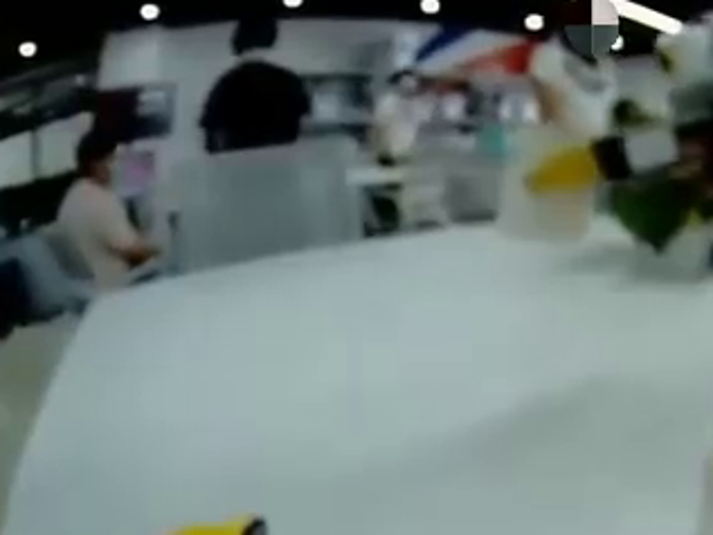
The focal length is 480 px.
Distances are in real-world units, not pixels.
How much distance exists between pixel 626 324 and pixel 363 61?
5.270m

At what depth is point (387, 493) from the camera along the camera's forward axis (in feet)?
1.092

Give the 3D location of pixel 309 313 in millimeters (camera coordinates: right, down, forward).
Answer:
(-75, 69, 744)

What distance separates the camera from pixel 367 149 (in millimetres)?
5374

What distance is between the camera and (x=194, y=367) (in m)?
0.597

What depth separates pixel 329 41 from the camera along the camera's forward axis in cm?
506.5

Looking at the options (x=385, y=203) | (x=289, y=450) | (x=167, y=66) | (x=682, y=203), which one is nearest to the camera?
(x=289, y=450)

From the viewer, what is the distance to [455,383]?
0.482 metres

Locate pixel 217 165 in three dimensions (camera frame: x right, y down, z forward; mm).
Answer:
(-349, -243, 1109)

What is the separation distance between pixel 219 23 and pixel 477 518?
17.952 ft

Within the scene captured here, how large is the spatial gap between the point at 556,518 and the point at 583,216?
21.6cm

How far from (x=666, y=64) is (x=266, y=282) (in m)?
0.798

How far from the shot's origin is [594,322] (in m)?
0.586

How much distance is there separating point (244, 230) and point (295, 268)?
0.207 meters

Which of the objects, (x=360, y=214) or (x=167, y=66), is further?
(x=167, y=66)

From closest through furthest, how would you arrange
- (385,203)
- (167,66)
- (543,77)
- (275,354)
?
(275,354) → (543,77) → (385,203) → (167,66)

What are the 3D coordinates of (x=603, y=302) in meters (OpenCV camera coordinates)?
(0.373, 0.050, 0.656)

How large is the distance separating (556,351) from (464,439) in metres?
0.205

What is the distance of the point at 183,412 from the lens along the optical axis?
1.610 ft

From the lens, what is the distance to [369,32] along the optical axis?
203.93 inches

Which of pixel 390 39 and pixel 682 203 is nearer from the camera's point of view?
pixel 682 203

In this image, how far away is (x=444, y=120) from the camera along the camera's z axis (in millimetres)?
5112

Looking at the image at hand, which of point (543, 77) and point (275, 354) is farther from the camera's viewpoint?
point (543, 77)
